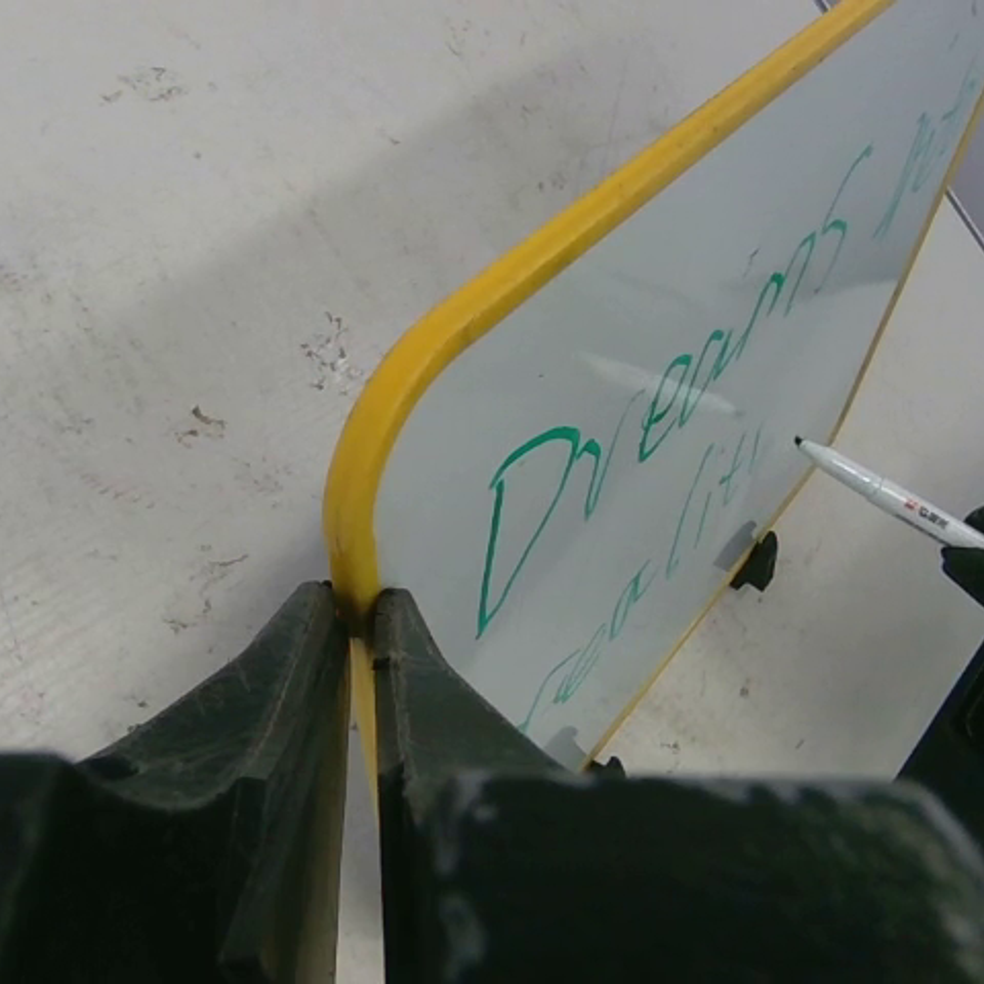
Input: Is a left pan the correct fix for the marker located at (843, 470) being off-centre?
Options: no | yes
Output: no
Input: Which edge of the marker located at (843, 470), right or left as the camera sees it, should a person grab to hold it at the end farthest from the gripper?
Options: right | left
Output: right
